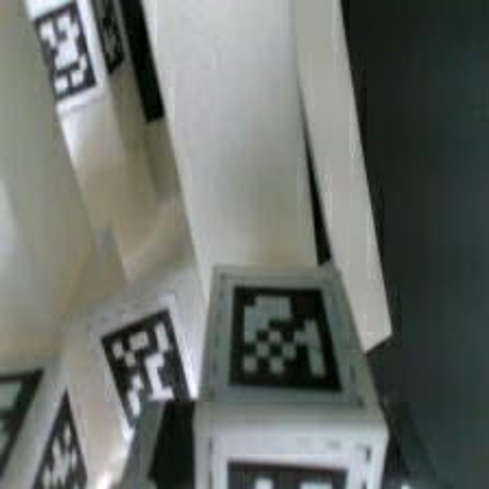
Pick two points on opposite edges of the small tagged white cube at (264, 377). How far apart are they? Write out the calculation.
True span ~ 3.1 cm
Edge pixels: (204, 377), (370, 377)
Span in pixels = 370 - 204 = 166 px
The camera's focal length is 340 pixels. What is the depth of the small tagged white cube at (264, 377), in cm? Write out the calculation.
Distance from the camera = focal length * true span / span in pixels = 340 * 3.1 / 166 = 6.3 cm
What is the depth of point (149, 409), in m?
0.072
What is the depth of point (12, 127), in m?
0.084
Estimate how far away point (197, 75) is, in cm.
7.8
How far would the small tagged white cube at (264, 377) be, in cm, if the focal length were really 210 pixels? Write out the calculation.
Distance from the camera = focal length * true span / span in pixels = 210 * 3.1 / 166 = 3.9 cm
